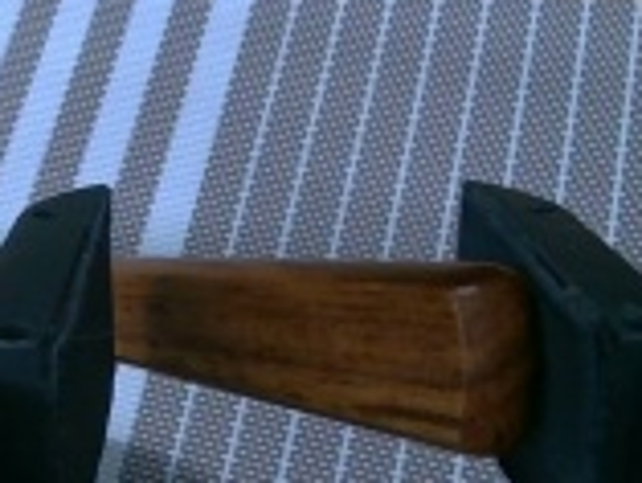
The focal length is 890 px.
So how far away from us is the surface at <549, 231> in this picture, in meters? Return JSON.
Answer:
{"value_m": 0.094}
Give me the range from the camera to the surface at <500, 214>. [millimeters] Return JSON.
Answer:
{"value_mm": 98}
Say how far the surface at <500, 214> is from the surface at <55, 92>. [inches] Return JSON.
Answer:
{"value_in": 7.0}
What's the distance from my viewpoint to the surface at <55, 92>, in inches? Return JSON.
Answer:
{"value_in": 9.6}
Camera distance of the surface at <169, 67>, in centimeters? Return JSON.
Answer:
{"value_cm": 24.4}
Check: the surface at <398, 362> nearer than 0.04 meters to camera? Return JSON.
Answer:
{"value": false}
